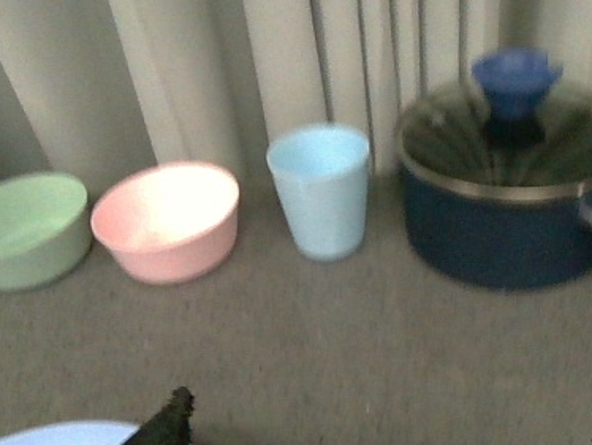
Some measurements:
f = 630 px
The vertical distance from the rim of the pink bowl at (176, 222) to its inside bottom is 0.041 meters.
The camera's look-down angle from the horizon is 34 deg.
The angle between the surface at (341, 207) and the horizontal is 83 deg.
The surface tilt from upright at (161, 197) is 35 deg.
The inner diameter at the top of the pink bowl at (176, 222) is 0.104 meters.
